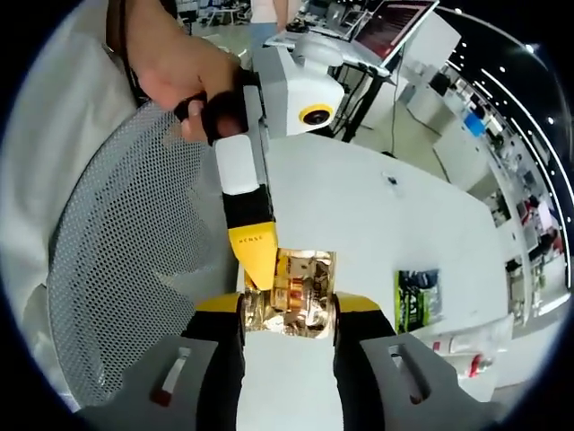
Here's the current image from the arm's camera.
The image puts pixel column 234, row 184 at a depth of 0.103 metres.
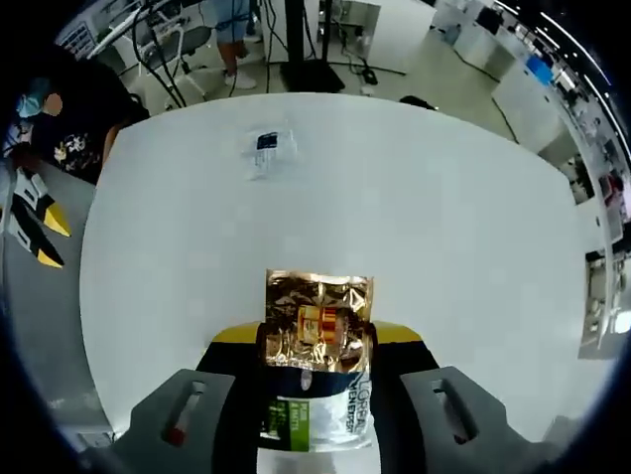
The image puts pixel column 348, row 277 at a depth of 0.120 metres.
